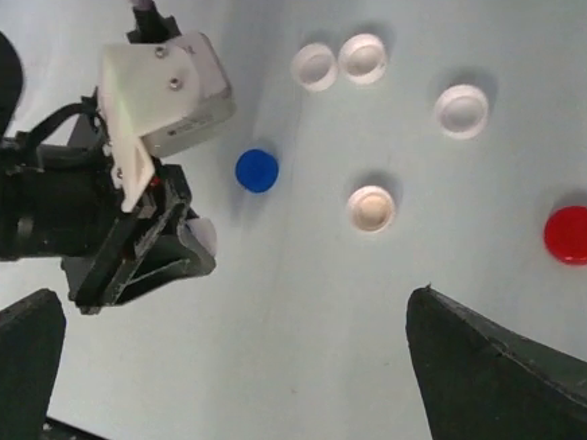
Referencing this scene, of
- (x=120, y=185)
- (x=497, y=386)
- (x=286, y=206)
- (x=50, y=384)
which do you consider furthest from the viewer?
(x=286, y=206)

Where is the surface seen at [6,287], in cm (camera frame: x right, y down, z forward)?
(-26.2, 6.1, 50.2)

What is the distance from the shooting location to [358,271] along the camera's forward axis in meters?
0.377

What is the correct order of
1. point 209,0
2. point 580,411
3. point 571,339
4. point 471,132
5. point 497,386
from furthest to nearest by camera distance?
point 209,0
point 471,132
point 571,339
point 497,386
point 580,411

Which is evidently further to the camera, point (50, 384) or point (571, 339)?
point (571, 339)

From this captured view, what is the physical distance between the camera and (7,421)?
10.8 centimetres

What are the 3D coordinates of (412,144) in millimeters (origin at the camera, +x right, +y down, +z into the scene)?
(74, -48, 380)

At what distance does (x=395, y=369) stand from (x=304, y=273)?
8.4 cm

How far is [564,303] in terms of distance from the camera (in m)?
0.329

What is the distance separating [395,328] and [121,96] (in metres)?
0.219

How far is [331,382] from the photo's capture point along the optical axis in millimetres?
369

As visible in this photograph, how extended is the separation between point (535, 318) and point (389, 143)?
0.137 m

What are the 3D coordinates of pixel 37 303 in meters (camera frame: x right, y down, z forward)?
(-0.059, 0.019, 0.127)

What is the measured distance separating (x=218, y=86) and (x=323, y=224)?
176mm

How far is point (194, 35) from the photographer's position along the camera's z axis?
23.9 cm

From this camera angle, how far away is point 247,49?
44.6 centimetres

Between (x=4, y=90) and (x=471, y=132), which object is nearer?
(x=4, y=90)

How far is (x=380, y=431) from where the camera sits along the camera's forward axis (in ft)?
1.157

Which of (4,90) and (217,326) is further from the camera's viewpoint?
(217,326)

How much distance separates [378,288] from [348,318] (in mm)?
27

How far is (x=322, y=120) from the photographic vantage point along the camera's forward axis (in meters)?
0.409

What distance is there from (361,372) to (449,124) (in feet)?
0.534

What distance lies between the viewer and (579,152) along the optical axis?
1.120 ft
